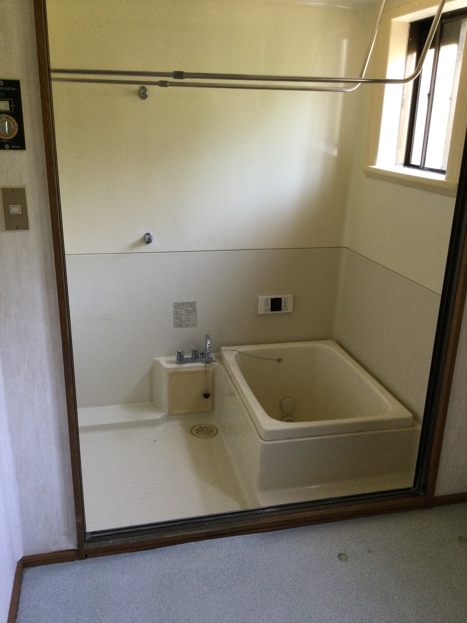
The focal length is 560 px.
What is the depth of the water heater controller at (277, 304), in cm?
314.1
